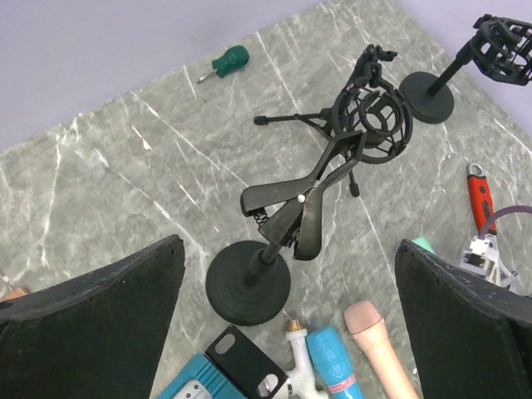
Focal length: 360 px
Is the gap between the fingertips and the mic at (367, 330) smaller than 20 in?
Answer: Yes
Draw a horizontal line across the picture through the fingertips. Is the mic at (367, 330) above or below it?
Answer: Below
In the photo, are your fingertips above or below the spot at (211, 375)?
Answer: Above
